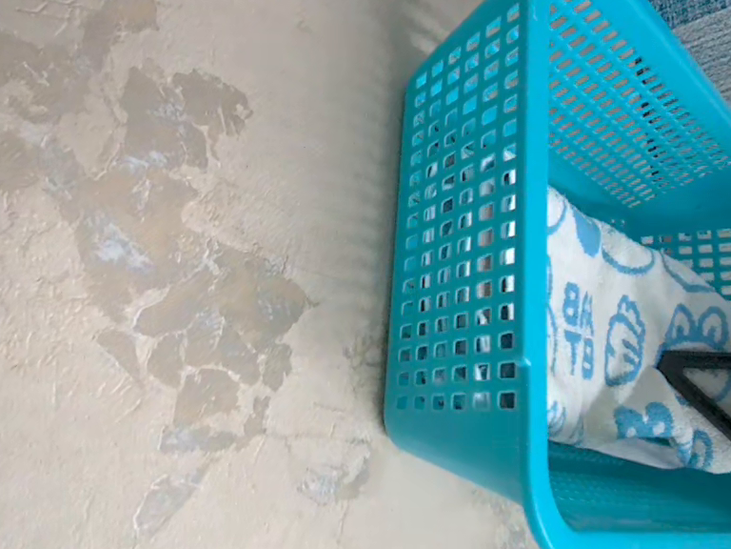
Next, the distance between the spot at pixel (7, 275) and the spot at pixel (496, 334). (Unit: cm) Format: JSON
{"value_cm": 17.5}

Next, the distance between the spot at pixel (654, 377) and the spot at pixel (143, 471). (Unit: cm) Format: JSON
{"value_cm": 34.9}

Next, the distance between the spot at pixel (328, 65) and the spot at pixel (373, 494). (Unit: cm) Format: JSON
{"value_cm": 19.9}

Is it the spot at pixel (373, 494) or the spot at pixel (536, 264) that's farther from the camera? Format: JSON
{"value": "spot at pixel (373, 494)"}

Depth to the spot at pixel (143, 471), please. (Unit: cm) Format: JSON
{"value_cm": 22.9}

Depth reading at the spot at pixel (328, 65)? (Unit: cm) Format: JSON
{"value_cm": 32.2}

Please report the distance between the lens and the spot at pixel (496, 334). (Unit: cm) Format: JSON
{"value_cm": 25.0}

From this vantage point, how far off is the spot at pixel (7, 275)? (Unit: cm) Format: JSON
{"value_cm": 20.3}

